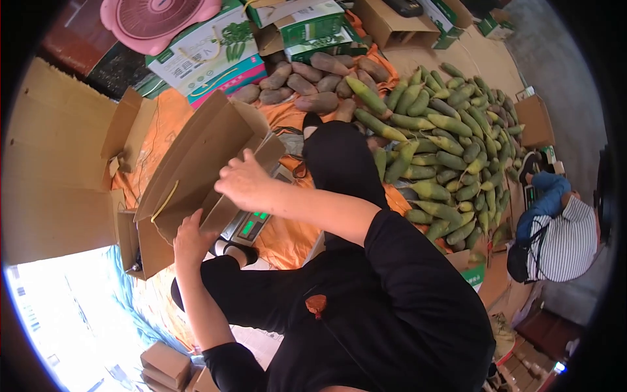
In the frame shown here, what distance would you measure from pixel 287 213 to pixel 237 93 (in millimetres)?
665

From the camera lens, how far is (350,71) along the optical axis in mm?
732

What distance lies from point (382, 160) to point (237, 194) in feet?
1.819

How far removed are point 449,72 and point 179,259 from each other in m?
1.340

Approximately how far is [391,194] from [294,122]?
0.489 m

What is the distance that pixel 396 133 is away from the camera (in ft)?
2.152

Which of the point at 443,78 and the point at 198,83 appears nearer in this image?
the point at 198,83

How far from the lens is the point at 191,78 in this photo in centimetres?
56.6

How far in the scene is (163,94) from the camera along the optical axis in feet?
2.502

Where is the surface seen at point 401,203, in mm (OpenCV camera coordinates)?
(387, 35, 767)

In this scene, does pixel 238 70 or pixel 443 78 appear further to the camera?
pixel 443 78

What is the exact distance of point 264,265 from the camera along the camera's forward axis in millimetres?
784

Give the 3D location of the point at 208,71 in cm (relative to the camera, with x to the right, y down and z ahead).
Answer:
(-38.0, -47.1, 58.8)

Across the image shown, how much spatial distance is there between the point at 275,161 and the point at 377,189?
254 mm

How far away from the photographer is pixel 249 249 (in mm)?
746

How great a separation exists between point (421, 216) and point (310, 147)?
1.984 ft

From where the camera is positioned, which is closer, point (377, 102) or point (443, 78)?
point (377, 102)

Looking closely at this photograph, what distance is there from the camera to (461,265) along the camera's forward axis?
0.736 metres

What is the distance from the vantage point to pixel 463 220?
62.4 cm

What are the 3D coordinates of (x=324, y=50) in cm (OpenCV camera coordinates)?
(6.7, -59.4, 66.6)

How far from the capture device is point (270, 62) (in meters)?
0.689
